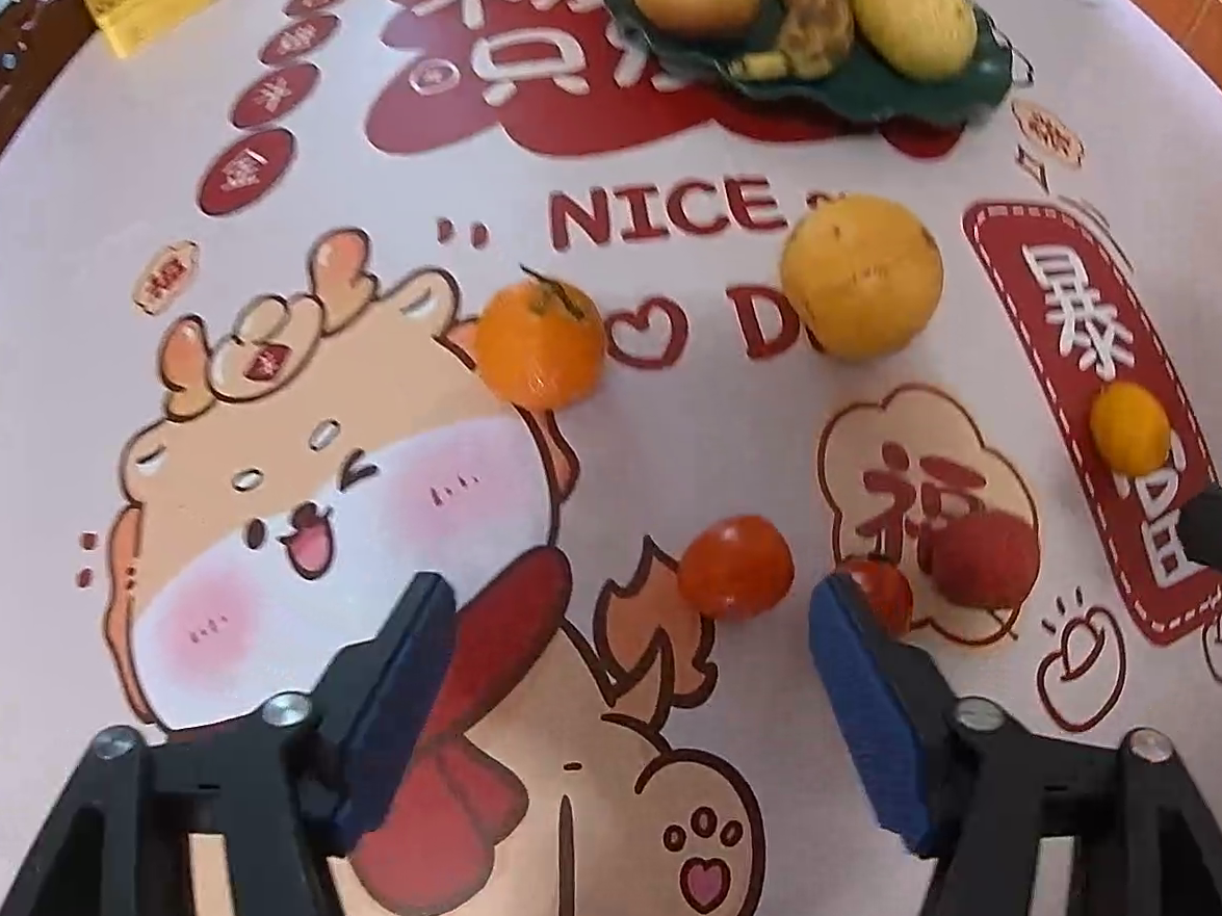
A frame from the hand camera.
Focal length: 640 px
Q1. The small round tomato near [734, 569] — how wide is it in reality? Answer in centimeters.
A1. 3.0 cm

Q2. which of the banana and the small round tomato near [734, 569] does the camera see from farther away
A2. the banana

